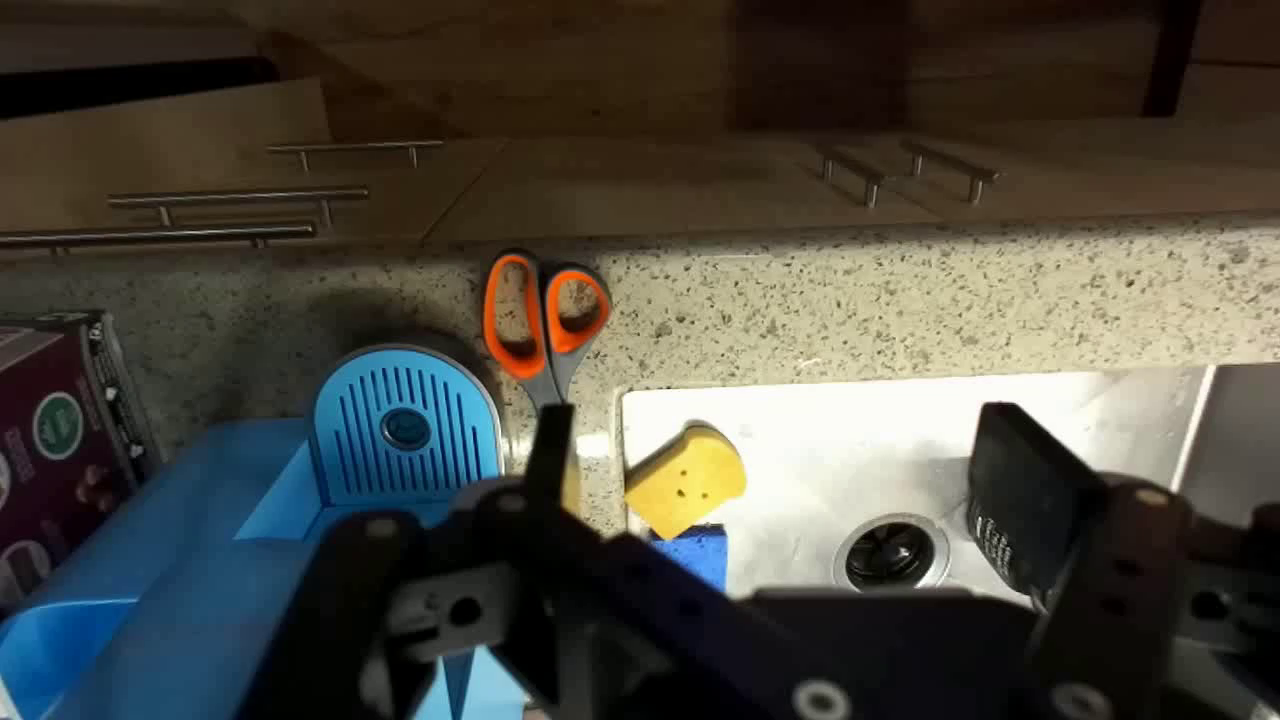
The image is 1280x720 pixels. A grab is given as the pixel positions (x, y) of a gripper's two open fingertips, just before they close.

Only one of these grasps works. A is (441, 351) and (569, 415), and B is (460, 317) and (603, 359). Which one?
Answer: B

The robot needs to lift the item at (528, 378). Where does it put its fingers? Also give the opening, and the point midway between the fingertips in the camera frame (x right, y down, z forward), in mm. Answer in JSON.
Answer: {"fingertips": [[468, 307], [614, 332]], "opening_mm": 86, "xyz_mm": [-59, -24, 428]}

